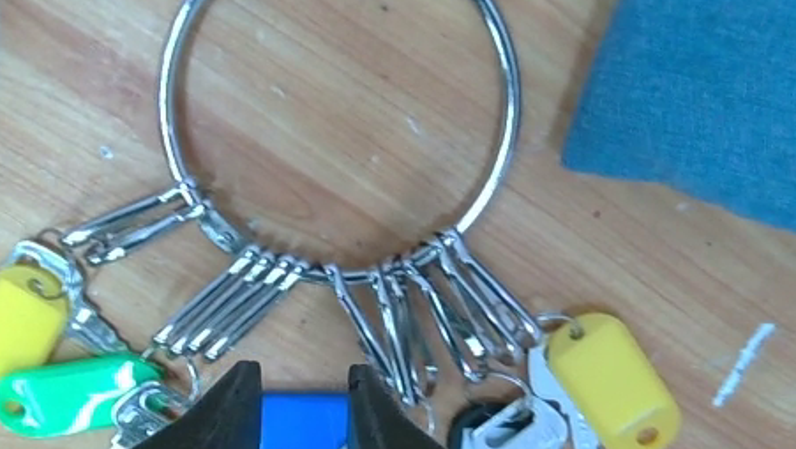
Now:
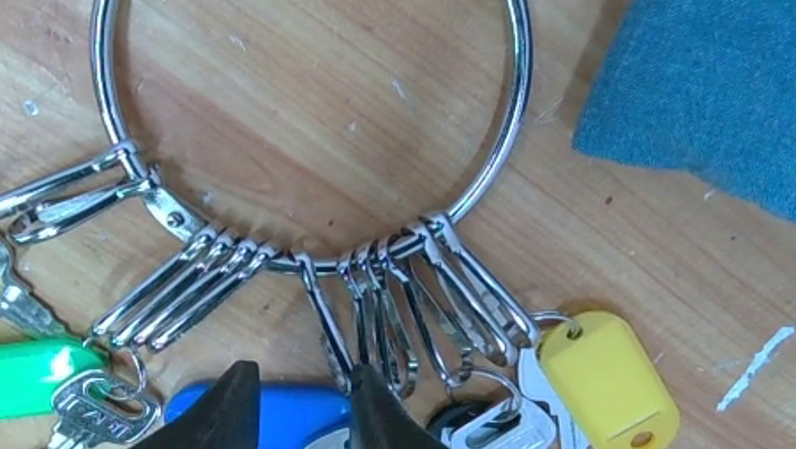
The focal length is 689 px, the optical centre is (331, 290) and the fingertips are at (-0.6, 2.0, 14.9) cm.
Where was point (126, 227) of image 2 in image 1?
[182, 252]
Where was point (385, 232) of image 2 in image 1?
[405, 247]
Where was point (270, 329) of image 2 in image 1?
[308, 342]
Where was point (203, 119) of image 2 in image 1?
[249, 157]
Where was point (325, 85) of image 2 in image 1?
[351, 125]
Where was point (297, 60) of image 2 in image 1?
[327, 105]
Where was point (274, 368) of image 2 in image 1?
[310, 377]
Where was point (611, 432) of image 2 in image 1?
[618, 428]
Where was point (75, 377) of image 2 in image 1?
[134, 390]
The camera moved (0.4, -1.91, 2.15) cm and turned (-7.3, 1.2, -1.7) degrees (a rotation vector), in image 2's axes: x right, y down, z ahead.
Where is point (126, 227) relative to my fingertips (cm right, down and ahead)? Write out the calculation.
Match in image 1: (182, 252)
Lens distortion: small
Corrected for the turn = (182, 252) rotated by (7.3, -1.2, 1.7) degrees = (167, 158)
Disparity in y = 158 - 227 = -69 px
Pixels from centre = 158 - 290 = -132 px
Depth = (focal length · move down - pixels from centre · move ahead) / disparity = (689 · (-1.91) - (-132) · 2.15) / (-69) = (-1315.99 - (-283.8)) / (-69) = -1032.19 / (-69) = 15.0 cm
Right of the camera = (x - centre x) · depth / focal length = (126 - 331) · 15.0 / 689 = -4.5 cm
Down from the camera = (y - centre y) · depth / focal length = (227 - 290) · 15.0 / 689 = -1.4 cm
Offset = (right, down, depth) - fingertips = (-4.5, -1.4, 15.0) - (-0.6, 2.0, 14.9) = (-3.9, -3.4, 0.1) cm
Would the fingertips close on that exact spot? no
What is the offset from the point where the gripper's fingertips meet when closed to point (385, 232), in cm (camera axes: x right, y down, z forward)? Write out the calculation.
Match in image 1: (405, 247)
Lens distortion: small
Corrected for the turn = (405, 247) rotated by (7.3, -1.2, 1.7) degrees = (394, 160)
Disparity in y = 160 - 232 = -72 px
Pixels from centre = 160 - 290 = -130 px
Depth = (focal length · move down - pixels from centre · move ahead) / disparity = (689 · (-1.91) - (-130) · 2.15) / (-72) = (-1315.99 - (-279.5)) / (-72) = -1036.49 / (-72) = 14.4 cm
Right of the camera = (x - centre x) · depth / focal length = (385 - 331) · 14.4 / 689 = 1.1 cm
Down from the camera = (y - centre y) · depth / focal length = (232 - 290) · 14.4 / 689 = -1.2 cm
Offset = (right, down, depth) - fingertips = (1.1, -1.2, 14.4) - (-0.6, 2.0, 14.9) = (1.7, -3.2, -0.5) cm
Would the fingertips close on that exact spot? no
